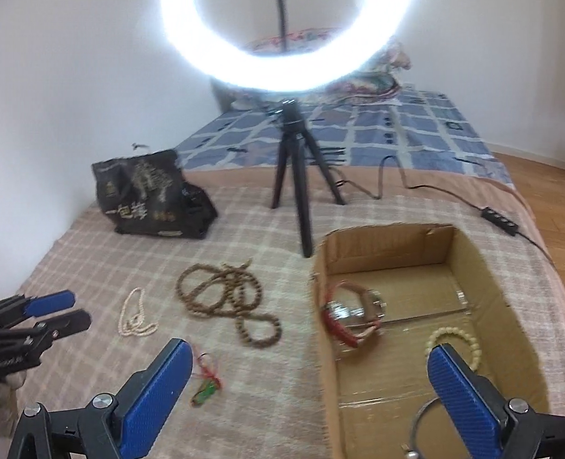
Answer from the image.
Query: Tell me whether pixel (x=176, y=328) is closer to the camera than pixel (x=366, y=124).
Result: Yep
Query: How much farther away does pixel (x=145, y=150) sit than pixel (x=252, y=399)?
Result: About 59.1 centimeters
Query: Find the depth of pixel (x=94, y=365).
Result: About 28.0 centimeters
Query: What is the distance between the camera and pixel (x=337, y=425)?
Result: About 18.7 centimeters
